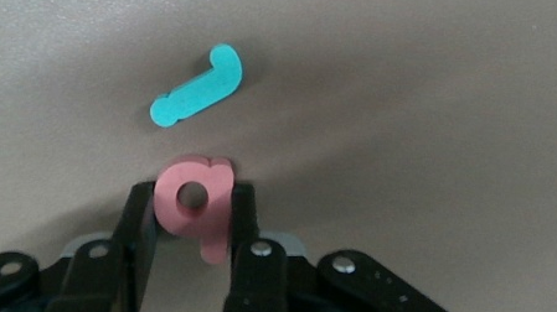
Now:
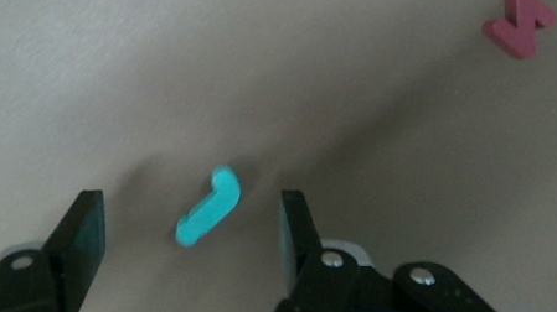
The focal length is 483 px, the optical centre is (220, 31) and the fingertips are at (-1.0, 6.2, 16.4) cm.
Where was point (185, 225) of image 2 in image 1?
[163, 104]
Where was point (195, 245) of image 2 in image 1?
[173, 127]
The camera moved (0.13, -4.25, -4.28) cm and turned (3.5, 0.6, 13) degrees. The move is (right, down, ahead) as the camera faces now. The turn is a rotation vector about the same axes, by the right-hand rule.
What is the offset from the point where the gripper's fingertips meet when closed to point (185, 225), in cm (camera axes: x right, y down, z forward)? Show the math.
Same point in image 1: (163, 104)
Lens distortion: small
With the camera's turn undone = (163, 104) rotated by (-3.5, -0.6, -13) degrees = (179, 146)
Parallax in y = 146 - 225 = -79 px
Pixels from centre = 146 - 31 = 115 px
Depth = (focal length * move down - pixels from centre * move ahead) / parallax = (483 * (-4.25) - 115 * (-4.28)) / (-79) = (-2052.75 - (-492.2)) / (-79) = -1560.55 / (-79) = 19.8 cm
Right of the camera = (x - centre x) * depth / focal length = (185 - 220) * 19.8 / 483 = -1.4 cm
Down from the camera = (y - centre y) * depth / focal length = (225 - 31) * 19.8 / 483 = 8.0 cm
Offset = (right, down, depth) - fingertips = (-1.4, 8.0, 19.8) - (-1.0, 6.2, 16.4) = (-0.4, 1.8, 3.4) cm
Would the fingertips close on that exact spot? no
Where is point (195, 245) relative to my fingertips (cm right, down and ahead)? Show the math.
Same point in image 1: (173, 127)
Lens distortion: small
With the camera's turn undone = (173, 127) rotated by (-3.5, -0.6, -13) degrees = (194, 167)
Parallax in y = 167 - 245 = -78 px
Pixels from centre = 167 - 31 = 136 px
Depth = (focal length * move down - pixels from centre * move ahead) / parallax = (483 * (-4.25) - 136 * (-4.28)) / (-78) = (-2052.75 - (-582.08)) / (-78) = -1470.67 / (-78) = 18.9 cm
Right of the camera = (x - centre x) * depth / focal length = (195 - 220) * 18.9 / 483 = -1.0 cm
Down from the camera = (y - centre y) * depth / focal length = (245 - 31) * 18.9 / 483 = 8.4 cm
Offset = (right, down, depth) - fingertips = (-1.0, 8.4, 18.9) - (-1.0, 6.2, 16.4) = (0.0, 2.2, 2.5) cm
Would the fingertips close on that exact spot? no
